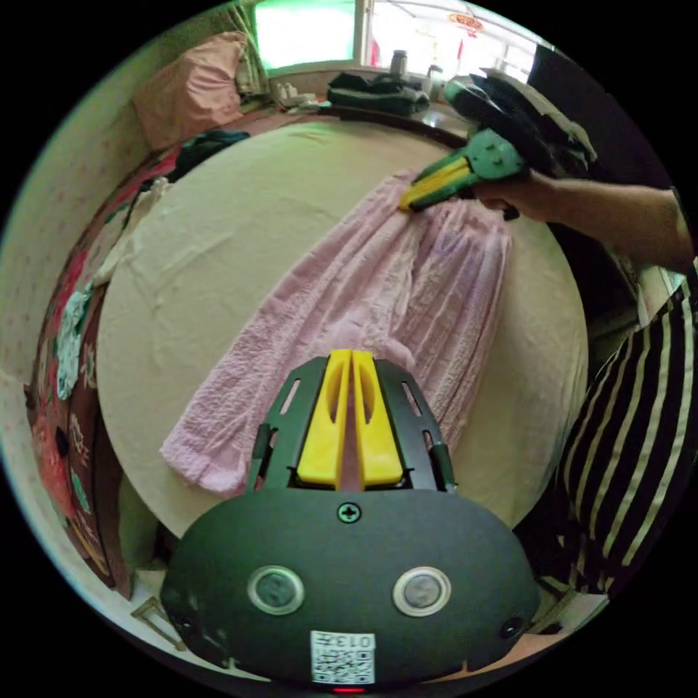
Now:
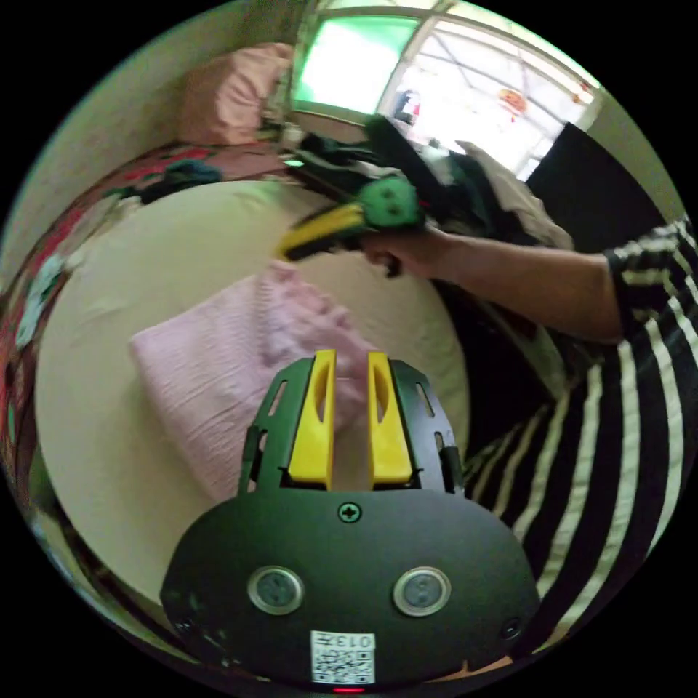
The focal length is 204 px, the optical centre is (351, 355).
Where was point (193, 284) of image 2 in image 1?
[319, 188]
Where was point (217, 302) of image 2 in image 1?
[357, 194]
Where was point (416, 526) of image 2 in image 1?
on the gripper
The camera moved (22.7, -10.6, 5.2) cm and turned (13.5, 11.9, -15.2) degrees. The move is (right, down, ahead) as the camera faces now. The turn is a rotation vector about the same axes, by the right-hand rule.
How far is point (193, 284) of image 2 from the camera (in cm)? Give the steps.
Match in image 1: (319, 188)
Lens distortion: too large to triangulate
Depth by eye ≈ 28.1 cm
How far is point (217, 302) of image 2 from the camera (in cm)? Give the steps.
Match in image 1: (357, 194)
Lens distortion: too large to triangulate
Depth by eye ≈ 28.4 cm
